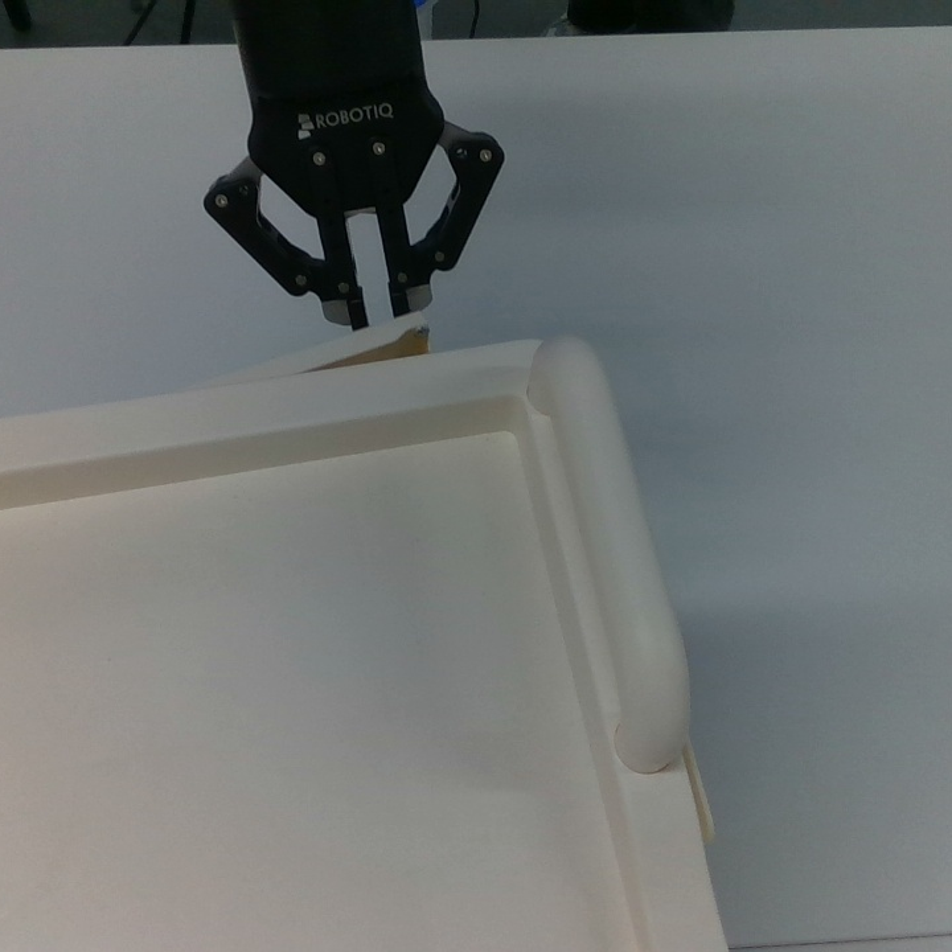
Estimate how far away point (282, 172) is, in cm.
49.9
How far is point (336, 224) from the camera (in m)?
0.504
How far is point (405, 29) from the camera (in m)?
0.470
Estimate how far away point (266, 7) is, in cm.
45.5
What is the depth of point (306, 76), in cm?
46.0
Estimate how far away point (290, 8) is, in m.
0.450
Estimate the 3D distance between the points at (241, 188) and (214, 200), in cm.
1.4
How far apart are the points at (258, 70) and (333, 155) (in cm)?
4.7
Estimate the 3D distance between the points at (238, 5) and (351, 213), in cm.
9.5
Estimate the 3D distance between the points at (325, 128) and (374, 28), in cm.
5.1
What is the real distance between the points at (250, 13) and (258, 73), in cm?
2.2
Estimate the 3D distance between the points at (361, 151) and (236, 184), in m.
0.057
